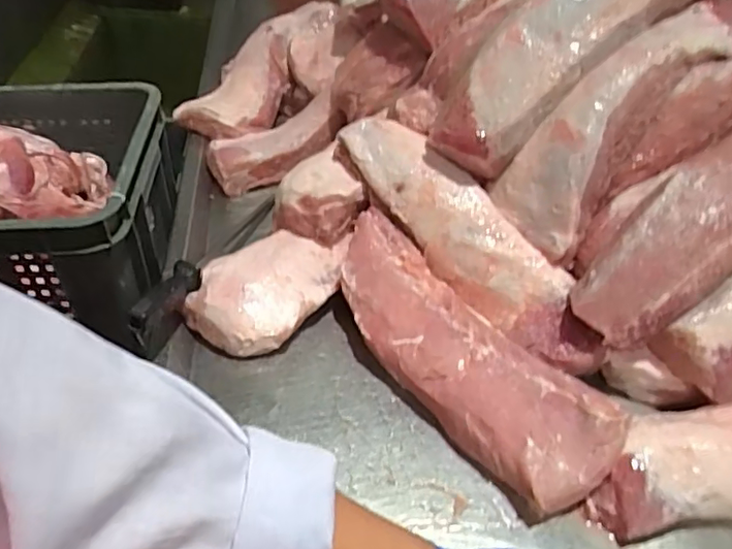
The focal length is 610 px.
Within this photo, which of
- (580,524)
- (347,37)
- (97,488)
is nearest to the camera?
(97,488)

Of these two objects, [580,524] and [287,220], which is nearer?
[580,524]

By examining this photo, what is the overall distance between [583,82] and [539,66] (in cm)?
6.2

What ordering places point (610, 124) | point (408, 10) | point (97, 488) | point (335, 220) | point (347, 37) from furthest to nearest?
point (347, 37), point (408, 10), point (335, 220), point (610, 124), point (97, 488)

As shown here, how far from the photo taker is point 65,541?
0.268 m

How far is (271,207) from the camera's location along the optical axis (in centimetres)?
95.3

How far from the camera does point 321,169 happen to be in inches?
32.55

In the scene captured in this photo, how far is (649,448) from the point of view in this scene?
0.593 m

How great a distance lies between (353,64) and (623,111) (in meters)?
0.475

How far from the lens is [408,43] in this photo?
0.965 m

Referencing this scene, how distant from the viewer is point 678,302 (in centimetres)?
64.8

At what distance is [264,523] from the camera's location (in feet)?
1.035

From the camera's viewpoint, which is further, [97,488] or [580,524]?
[580,524]

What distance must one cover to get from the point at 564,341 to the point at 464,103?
1.025 feet

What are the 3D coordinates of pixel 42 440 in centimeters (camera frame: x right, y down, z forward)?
(-13.4, 6.9, 25.1)

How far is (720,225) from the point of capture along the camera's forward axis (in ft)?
2.144

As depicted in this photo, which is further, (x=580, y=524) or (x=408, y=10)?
(x=408, y=10)

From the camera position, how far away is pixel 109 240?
677 mm

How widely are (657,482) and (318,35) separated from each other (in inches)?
39.24

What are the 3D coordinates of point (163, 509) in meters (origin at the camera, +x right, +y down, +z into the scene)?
(-0.100, 0.116, 0.300)

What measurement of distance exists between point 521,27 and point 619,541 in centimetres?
59.4

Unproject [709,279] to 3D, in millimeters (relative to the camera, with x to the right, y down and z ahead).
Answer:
(365, 5, 643)

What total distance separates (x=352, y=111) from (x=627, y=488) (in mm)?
692
